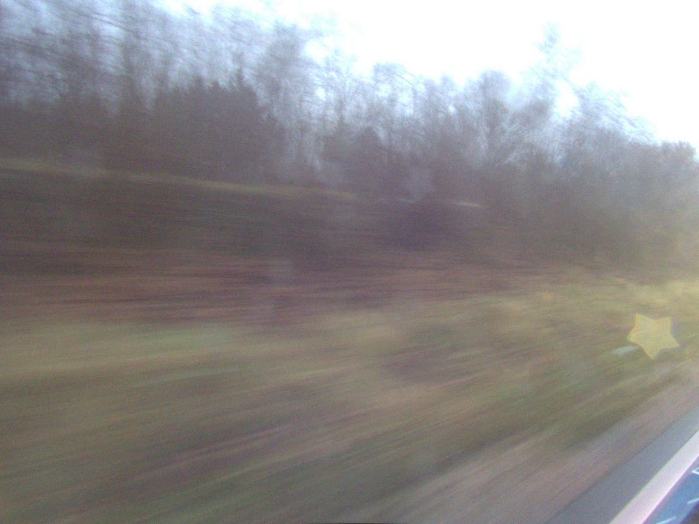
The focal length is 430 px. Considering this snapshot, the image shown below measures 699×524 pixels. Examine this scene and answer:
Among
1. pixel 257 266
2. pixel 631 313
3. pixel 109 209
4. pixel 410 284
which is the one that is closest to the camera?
pixel 109 209

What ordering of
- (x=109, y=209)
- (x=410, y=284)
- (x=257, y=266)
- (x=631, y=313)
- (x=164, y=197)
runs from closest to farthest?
(x=109, y=209), (x=164, y=197), (x=257, y=266), (x=410, y=284), (x=631, y=313)

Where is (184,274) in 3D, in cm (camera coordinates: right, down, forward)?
(-207, 15, 547)

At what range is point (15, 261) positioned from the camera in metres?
4.50

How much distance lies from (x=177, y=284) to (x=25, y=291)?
1.45 m

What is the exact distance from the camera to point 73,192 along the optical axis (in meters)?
4.89

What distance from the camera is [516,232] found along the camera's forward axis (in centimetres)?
1234

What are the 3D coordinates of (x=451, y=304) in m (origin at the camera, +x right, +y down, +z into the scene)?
(1.72, 0.68, 7.25)

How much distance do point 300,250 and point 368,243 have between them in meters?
1.63

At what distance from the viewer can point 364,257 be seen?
7.62 m

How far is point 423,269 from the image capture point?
844 centimetres

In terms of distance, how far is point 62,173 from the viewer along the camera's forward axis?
4.69m

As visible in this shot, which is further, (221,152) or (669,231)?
(669,231)

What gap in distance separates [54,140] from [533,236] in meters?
11.1

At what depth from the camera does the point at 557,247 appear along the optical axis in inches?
515

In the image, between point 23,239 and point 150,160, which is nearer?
point 23,239

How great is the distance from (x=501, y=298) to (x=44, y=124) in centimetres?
758

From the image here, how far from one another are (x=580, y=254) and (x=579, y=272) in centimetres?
146

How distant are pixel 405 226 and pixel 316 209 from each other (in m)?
1.99

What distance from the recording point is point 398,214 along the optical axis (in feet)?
31.3

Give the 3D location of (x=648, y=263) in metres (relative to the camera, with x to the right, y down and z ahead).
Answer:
(13.25, 0.04, 18.98)

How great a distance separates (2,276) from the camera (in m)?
4.31
